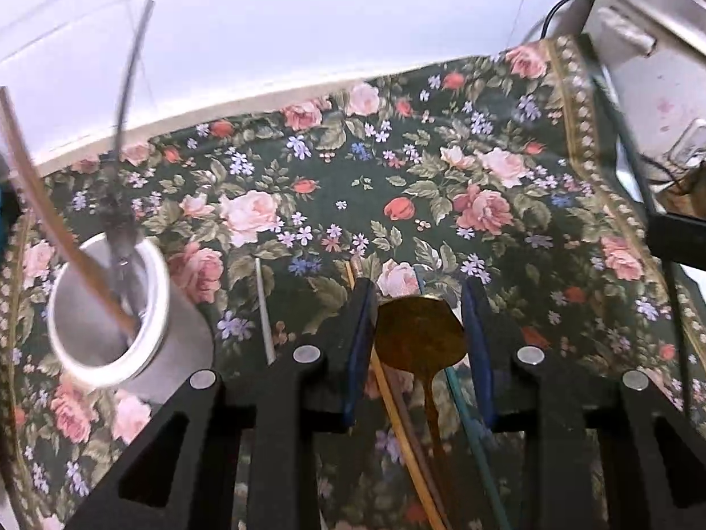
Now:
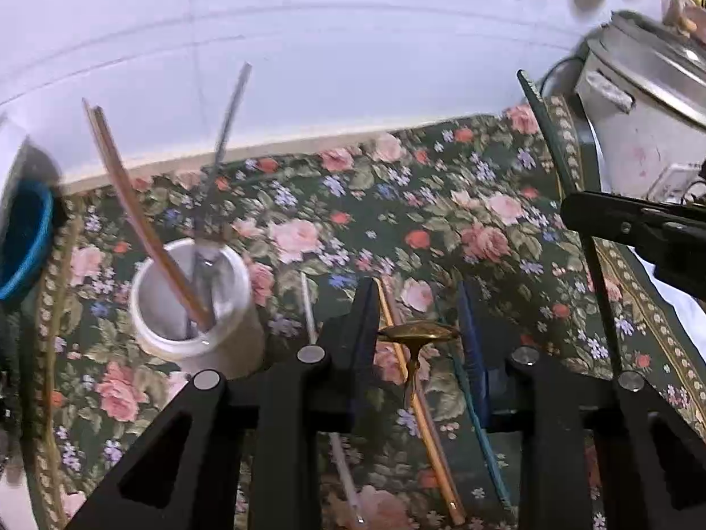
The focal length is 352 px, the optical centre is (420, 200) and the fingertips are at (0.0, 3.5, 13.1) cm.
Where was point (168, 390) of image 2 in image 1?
[116, 406]
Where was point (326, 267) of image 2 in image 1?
[285, 249]
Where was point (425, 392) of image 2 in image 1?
[408, 408]
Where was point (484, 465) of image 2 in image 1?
[481, 493]
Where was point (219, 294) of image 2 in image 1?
[139, 298]
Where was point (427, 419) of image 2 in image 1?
[411, 441]
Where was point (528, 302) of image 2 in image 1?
[536, 286]
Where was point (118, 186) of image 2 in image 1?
[27, 181]
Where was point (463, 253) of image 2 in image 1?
[455, 224]
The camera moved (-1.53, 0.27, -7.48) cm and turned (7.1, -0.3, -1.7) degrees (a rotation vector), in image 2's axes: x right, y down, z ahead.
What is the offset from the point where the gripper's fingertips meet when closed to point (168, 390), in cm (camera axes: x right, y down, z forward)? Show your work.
Same point in image 1: (116, 406)
Lens distortion: too large to triangulate
Depth ≈ 20.4 cm
Right of the camera ≈ -21.0 cm
Down from the camera ≈ 15.8 cm
Offset = (right, down, depth) - fingertips = (-21.0, 15.8, 20.4) - (0.0, 3.5, 13.1) = (-21.0, 12.3, 7.3) cm
Between the fingers? no
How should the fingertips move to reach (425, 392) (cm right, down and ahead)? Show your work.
Same point in image 1: (408, 408)
Lens distortion: noticeable, but triangulation still works here
Without the rotation = (408, 408) rotated by (-7.1, 0.3, 1.7) degrees = (401, 471)
Shift in y = 471 - 392 = 79 px
Pixels from centre = 471 - 200 = 271 px
Depth = (focal length × move down - pixels from centre × move ahead) / shift = (352 × 0.27 - 271 × (-7.48)) / 79 = (95.04 - (-2027.08)) / 79 = 2122.12 / 79 = 26.9 cm
Right of the camera ≈ 0.4 cm
Down from the camera ≈ 16.5 cm
Offset = (right, down, depth) - fingertips = (0.4, 16.5, 26.9) - (0.0, 3.5, 13.1) = (0.4, 13.0, 13.8) cm
Between the fingers? no
